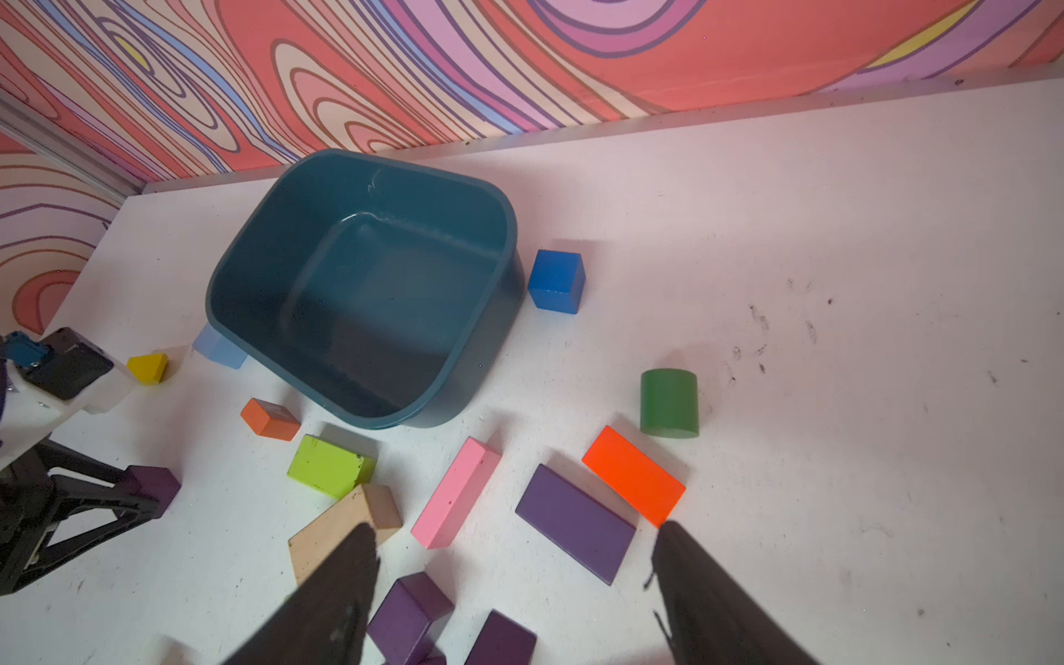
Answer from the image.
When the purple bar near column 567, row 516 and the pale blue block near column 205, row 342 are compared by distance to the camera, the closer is the purple bar.
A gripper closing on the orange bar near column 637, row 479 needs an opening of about 0.025 meters.
